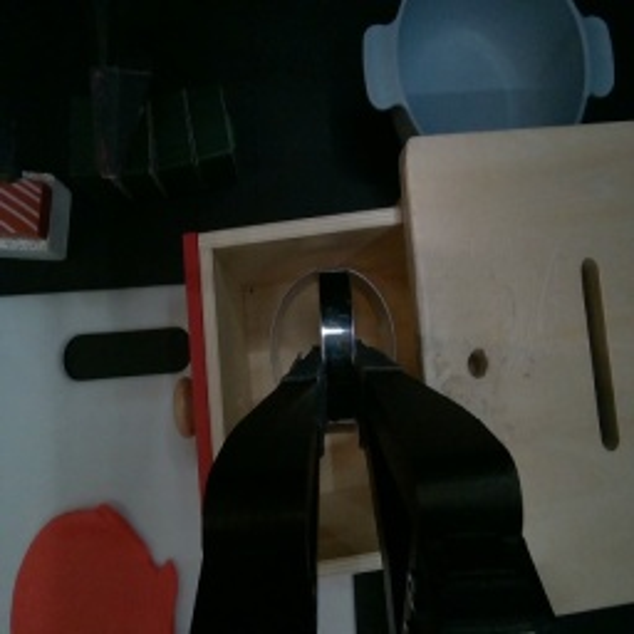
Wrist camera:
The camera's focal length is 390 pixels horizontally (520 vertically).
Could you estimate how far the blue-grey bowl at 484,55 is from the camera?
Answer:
Maybe 259 mm.
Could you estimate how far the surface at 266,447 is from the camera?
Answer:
Maybe 82 mm.
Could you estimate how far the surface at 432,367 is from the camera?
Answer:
Maybe 148 mm.
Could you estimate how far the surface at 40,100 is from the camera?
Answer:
Maybe 261 mm.
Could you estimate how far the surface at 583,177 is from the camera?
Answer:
Maybe 161 mm.
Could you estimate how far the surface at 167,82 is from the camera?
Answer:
Maybe 264 mm.
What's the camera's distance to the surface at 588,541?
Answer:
The camera is 148 mm from the surface at 588,541.
